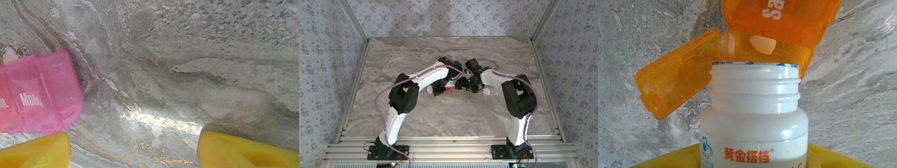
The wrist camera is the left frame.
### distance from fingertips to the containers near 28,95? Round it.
2in

